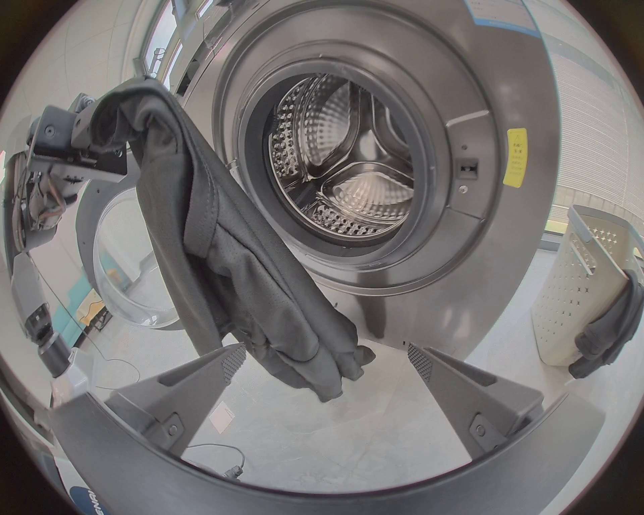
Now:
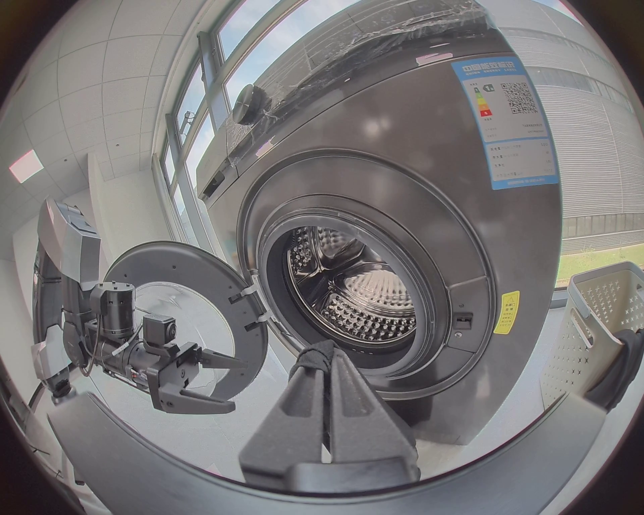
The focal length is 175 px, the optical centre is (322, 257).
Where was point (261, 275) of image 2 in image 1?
[239, 160]
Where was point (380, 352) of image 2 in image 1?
[369, 243]
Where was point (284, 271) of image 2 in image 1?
[266, 161]
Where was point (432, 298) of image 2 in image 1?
[430, 139]
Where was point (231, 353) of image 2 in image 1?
hidden
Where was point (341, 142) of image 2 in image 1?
out of view
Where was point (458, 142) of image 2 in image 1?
out of view
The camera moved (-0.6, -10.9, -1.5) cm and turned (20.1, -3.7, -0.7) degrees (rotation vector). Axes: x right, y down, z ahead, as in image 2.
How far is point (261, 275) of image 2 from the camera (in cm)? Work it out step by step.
Same point in image 1: (239, 160)
Lens distortion: too large to triangulate
Depth by eye ≈ 35.8 cm
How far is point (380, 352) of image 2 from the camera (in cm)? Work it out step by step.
Same point in image 1: (369, 243)
Lens distortion: too large to triangulate
Depth by eye ≈ 33.0 cm
